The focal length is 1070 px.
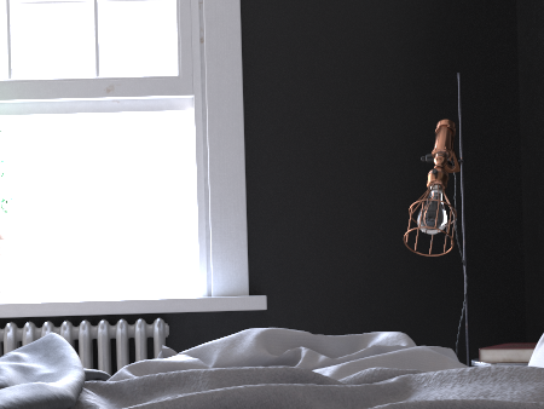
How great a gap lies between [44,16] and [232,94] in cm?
100

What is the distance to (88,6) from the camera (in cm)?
532

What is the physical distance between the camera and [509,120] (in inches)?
217

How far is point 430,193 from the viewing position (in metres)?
4.00

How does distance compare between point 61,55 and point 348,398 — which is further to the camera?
point 61,55

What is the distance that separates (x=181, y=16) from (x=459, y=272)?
1.87 metres

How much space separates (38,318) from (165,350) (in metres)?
2.75

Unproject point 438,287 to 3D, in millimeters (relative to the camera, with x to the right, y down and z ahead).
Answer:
(830, 417, 5409)

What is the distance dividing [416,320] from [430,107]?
3.50 feet

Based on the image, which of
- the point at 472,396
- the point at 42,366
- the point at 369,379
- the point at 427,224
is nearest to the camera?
the point at 472,396

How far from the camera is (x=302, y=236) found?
5.38 m

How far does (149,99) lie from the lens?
17.5 feet

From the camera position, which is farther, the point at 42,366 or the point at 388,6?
the point at 388,6

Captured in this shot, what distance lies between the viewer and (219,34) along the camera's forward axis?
530cm

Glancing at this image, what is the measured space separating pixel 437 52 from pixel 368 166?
26.2 inches

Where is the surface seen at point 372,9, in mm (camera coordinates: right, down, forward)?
(500, -969, 5514)

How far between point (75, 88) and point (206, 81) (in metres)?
0.64

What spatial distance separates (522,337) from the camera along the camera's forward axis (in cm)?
542

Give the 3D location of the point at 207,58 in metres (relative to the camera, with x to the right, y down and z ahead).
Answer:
(-0.32, -0.70, 5.29)

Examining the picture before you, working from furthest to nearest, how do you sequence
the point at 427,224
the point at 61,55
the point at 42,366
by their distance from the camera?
the point at 61,55
the point at 427,224
the point at 42,366

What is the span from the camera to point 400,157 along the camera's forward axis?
17.9ft

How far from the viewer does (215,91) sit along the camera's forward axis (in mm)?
5277

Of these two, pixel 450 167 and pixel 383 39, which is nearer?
pixel 450 167
